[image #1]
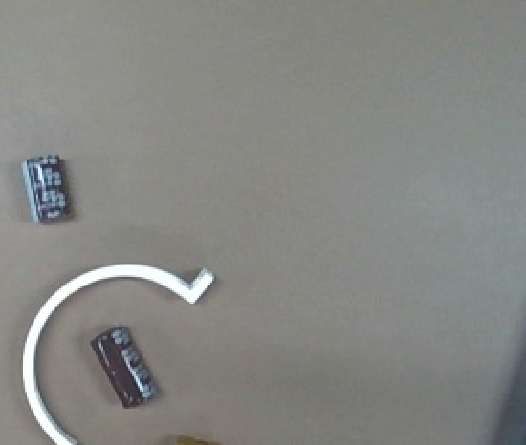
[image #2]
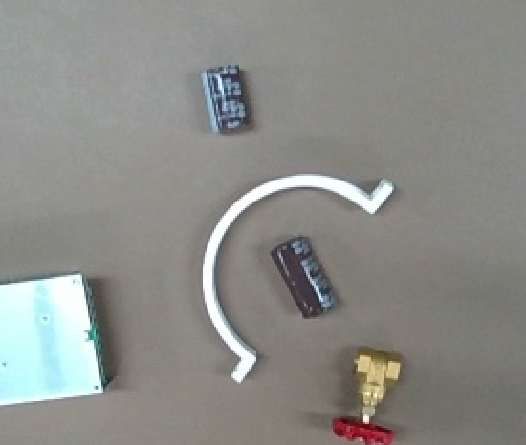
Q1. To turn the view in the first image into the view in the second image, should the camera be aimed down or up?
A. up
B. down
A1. B

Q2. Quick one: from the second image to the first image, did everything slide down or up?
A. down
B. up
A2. A

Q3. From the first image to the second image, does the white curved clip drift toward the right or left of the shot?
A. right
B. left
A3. A

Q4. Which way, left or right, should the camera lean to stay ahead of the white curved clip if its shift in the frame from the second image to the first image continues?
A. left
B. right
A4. A

